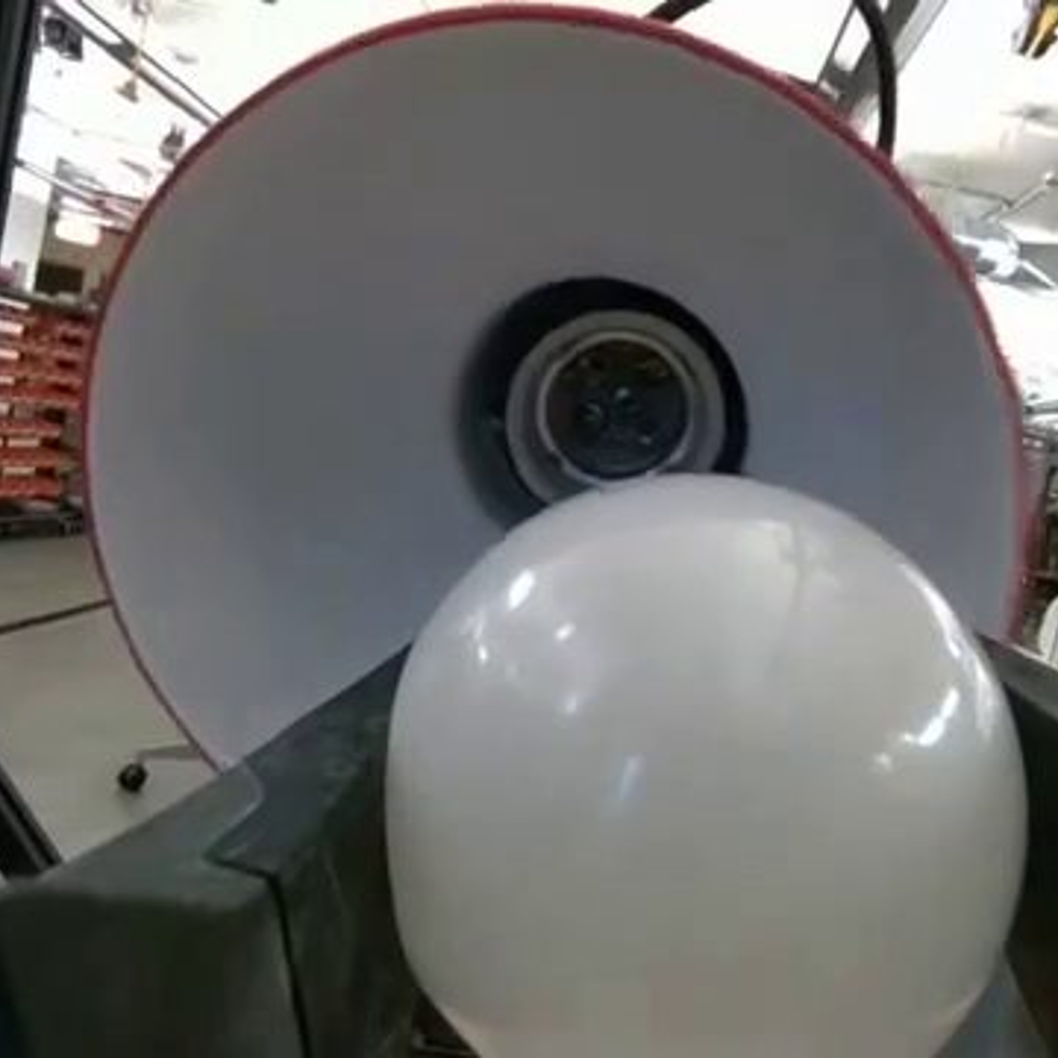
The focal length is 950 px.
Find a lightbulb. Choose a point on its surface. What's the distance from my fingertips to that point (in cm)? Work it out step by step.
Where the fingertips would meet: at (691, 690), depth: about 10.9 cm
Lightbulb: at (700, 771), depth: about 7.0 cm
Forward = object depth - fingertip depth = 7.0 - 10.9 = -3.9 cm
Right of the fingertips: about -0.3 cm
Down from the fingertips: about -0.1 cm
Total distance = sqrt(forward^2 + right^2 + down^2) = sqrt((-3.9)^2 + (-0.3)^2 + (-0.1)^2) = 3.9 cm
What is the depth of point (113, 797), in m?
2.264
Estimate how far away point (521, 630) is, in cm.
7.7
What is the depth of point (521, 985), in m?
0.070
